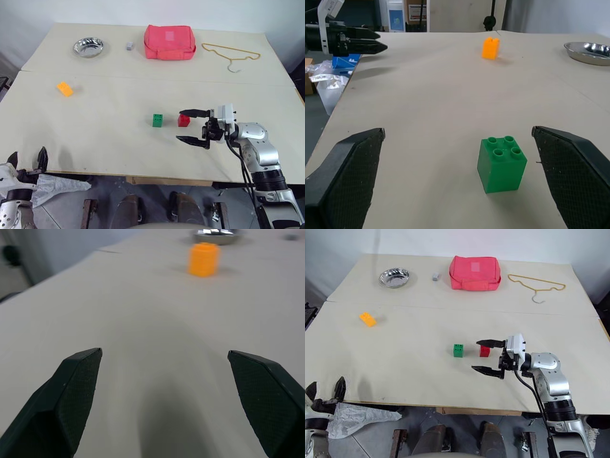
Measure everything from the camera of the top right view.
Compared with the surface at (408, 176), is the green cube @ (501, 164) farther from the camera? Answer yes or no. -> no
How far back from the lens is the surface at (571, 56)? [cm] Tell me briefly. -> The surface at (571, 56) lies at roughly 54.4 centimetres from the camera.
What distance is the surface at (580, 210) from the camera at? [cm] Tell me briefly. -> The camera sees the surface at (580, 210) at a depth of 6.9 centimetres.
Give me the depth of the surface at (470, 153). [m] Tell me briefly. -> In this image, the depth of the surface at (470, 153) is roughly 0.239 metres.
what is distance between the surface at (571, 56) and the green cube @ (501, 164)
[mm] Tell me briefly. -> distance from the surface at (571, 56) to the green cube @ (501, 164) is roughly 477 millimetres
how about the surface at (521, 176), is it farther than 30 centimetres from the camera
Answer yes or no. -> no
